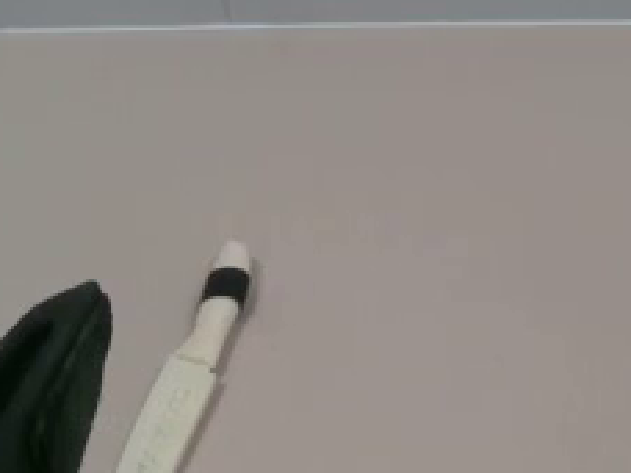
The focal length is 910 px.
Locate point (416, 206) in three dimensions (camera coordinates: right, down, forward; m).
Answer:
(0.059, -0.017, 0.524)

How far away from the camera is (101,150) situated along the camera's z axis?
603 mm

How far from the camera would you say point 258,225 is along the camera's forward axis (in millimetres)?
522

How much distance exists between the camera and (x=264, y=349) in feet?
1.45

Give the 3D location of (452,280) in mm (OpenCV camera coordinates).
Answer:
(72, 24, 469)

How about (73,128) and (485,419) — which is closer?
(485,419)

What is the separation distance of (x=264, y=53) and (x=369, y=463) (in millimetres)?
393

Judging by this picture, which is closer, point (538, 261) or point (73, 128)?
point (538, 261)

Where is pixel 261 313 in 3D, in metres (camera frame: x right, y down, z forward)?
(-0.027, 0.040, 0.463)

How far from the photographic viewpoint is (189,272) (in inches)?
19.48

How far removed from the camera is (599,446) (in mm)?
373

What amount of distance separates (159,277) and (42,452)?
1.304 ft

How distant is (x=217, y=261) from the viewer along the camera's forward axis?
0.48 m

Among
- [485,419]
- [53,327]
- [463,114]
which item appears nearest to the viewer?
[53,327]

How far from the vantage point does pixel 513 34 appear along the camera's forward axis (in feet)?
2.26

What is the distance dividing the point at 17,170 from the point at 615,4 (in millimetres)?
501

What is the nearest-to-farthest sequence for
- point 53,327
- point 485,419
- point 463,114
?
point 53,327 → point 485,419 → point 463,114

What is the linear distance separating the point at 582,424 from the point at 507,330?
67 millimetres

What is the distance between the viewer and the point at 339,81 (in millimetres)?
648

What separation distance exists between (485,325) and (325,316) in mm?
80

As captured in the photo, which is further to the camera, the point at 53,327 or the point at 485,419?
the point at 485,419

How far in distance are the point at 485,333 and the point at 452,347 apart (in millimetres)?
19

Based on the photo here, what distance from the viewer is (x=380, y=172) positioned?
555 mm
